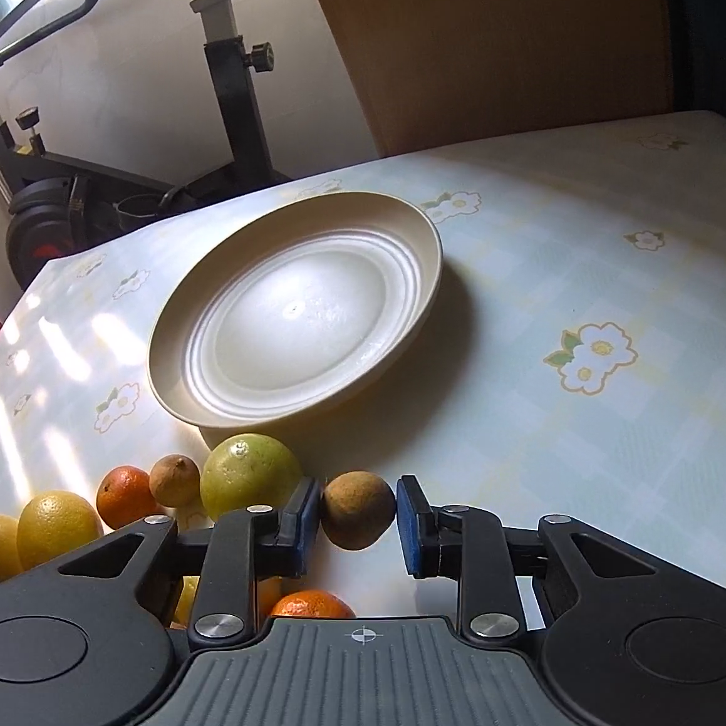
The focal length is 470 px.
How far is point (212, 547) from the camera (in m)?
0.08
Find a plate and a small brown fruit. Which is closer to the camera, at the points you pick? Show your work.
Plate: pixel (294, 308), depth ≈ 29.4 cm
Small brown fruit: pixel (357, 510), depth ≈ 12.3 cm
Comparison: 12.3 < 29.4
Answer: small brown fruit
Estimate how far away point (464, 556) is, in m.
0.08
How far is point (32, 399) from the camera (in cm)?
36.2
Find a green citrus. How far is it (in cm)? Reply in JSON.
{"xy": [248, 473], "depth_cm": 18.4}
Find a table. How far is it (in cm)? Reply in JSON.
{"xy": [662, 329], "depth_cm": 19.7}
